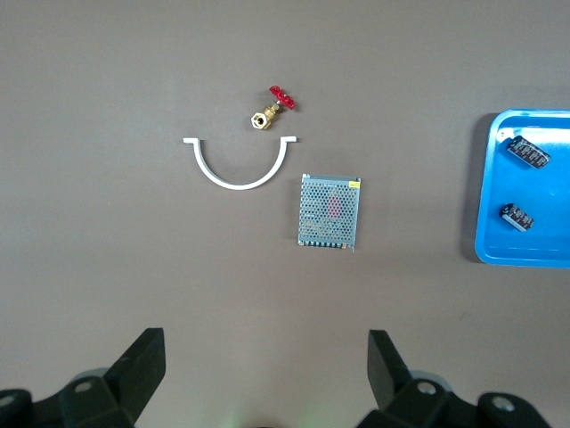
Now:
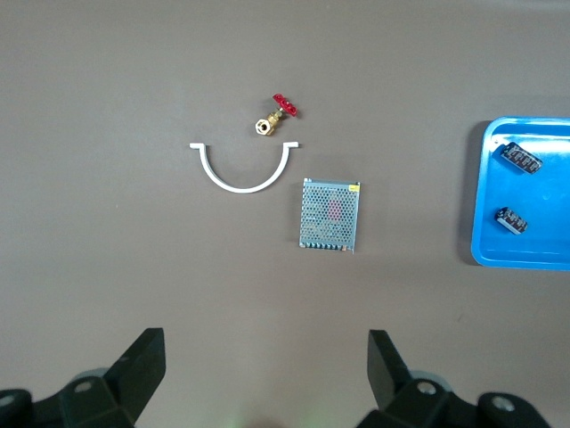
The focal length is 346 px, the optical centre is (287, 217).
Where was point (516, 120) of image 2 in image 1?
[523, 113]
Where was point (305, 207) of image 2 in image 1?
[303, 204]
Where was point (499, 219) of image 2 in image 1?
[504, 216]
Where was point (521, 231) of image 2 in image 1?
[527, 228]
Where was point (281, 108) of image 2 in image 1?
[278, 101]
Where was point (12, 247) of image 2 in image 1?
[2, 246]
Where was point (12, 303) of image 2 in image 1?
[4, 303]
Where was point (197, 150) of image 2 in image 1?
[191, 145]
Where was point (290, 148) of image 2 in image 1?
[288, 143]
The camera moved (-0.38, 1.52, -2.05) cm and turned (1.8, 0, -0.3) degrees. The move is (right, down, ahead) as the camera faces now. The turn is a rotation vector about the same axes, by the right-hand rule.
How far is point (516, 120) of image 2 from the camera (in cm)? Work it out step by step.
Same point in image 1: (523, 113)
Lens distortion: small
Corrected for the turn = (523, 113) rotated by (-1.8, 0, 0.3) degrees = (521, 126)
Parallax in y = 126 - 120 = 6 px, too small to triangulate
Depth by eye: about 58.1 cm
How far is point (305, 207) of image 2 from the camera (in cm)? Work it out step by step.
Same point in image 1: (303, 204)
Lens distortion: small
Corrected for the turn = (303, 204) rotated by (-1.8, 0, 0.3) degrees = (303, 215)
Parallax in y = 215 - 207 = 8 px, too small to triangulate
Depth by eye: about 62.3 cm
